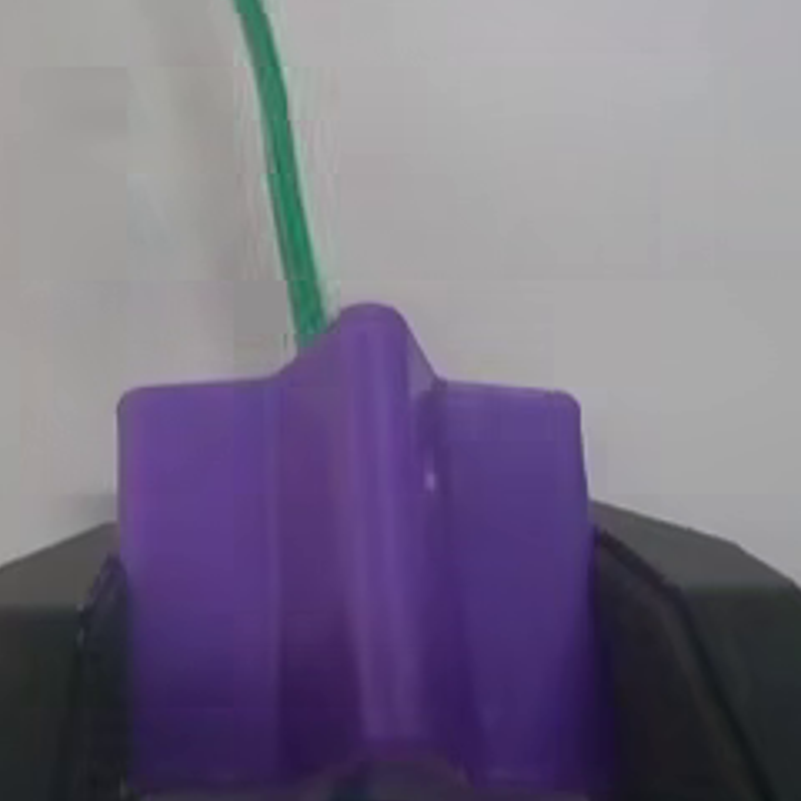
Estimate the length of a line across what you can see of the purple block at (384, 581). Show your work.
Physical span ~ 2.9 cm
Endpoints: (130, 593), (590, 572)
Span in the image = sqrt((590 - 130)**2 + (593 - 572)**2) = 460 px
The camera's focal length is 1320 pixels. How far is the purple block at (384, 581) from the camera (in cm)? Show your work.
Depth = focal length * physical span / span in the image = 1320 * 2.9 / 460 = 8.3 cm
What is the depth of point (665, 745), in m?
0.07
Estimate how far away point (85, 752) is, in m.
0.07
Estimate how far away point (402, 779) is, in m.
0.08
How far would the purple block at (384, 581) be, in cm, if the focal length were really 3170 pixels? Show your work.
Depth = focal length * physical span / span in the image = 3170 * 2.9 / 460 = 20.0 cm
